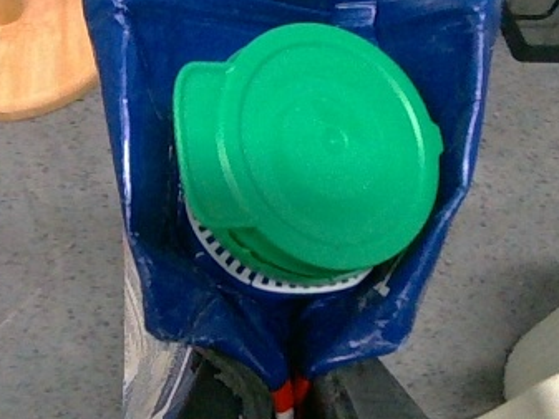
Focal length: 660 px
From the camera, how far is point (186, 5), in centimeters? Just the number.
8.6
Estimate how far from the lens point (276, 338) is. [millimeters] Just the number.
86
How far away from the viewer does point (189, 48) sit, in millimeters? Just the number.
87
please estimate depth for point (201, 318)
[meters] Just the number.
0.083
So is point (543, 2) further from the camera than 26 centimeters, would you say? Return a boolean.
True
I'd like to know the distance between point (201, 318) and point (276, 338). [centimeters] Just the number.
1.0
